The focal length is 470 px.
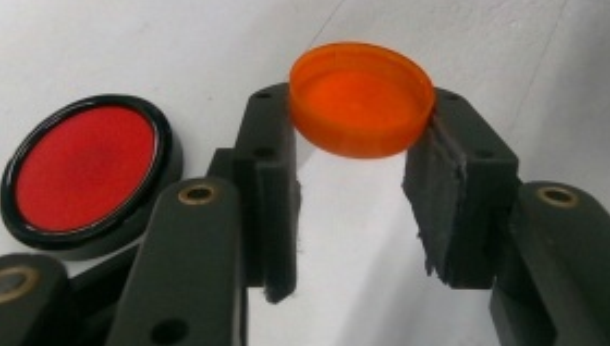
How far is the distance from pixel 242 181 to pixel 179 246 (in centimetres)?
2.0

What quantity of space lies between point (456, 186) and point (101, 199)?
130 mm

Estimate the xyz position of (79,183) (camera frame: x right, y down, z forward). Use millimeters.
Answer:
(-82, 4, 173)

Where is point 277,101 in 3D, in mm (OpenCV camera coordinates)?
(-6, -16, 106)

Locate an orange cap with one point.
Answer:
(360, 99)

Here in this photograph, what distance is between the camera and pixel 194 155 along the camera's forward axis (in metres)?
0.185

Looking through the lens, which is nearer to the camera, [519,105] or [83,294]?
[83,294]

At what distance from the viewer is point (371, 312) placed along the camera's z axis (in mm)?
141

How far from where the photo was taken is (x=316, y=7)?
0.218 meters

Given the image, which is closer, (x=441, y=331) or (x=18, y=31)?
(x=441, y=331)

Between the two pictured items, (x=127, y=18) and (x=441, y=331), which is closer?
(x=441, y=331)

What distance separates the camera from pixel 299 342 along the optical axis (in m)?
0.140

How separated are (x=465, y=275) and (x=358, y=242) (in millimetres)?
66

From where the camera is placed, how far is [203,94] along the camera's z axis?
201 millimetres

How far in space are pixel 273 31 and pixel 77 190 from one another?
10.7 centimetres

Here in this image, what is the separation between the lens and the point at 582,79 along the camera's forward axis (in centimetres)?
17.0

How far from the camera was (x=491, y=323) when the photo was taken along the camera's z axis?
0.133 meters

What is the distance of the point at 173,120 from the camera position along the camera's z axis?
19.6 centimetres
